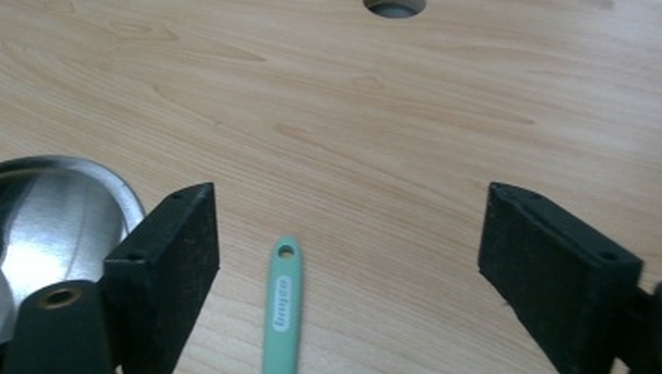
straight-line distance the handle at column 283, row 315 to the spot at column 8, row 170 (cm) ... 17.9
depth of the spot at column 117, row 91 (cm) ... 25.8
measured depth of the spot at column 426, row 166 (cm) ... 22.1
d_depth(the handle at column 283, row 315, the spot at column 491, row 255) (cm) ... 6.9
